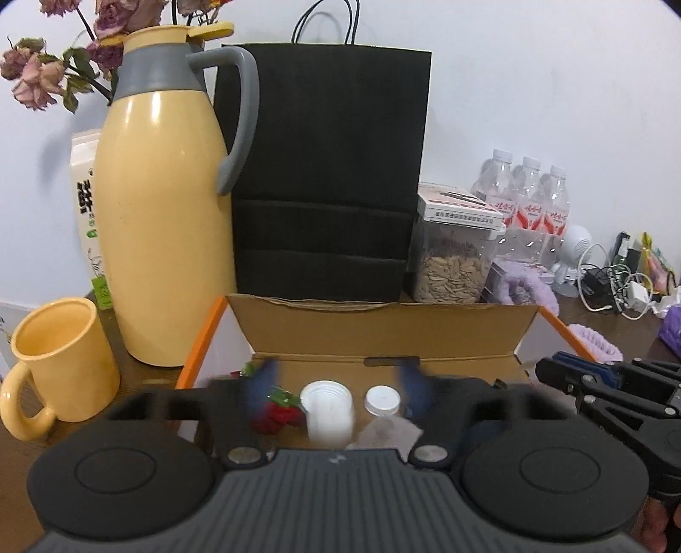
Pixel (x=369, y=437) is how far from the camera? approx. 17.8cm
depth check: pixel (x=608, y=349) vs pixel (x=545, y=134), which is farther pixel (x=545, y=134)
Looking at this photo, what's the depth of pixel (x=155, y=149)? approx. 19.6cm
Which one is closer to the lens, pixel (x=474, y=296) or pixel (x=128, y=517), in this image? pixel (x=128, y=517)
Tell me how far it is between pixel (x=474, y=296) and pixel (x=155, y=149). approx. 40.5cm
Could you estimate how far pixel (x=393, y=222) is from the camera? approx. 37.1cm
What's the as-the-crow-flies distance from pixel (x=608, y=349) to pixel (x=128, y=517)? approx. 41.7cm
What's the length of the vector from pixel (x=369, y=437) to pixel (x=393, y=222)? approx. 26.0cm
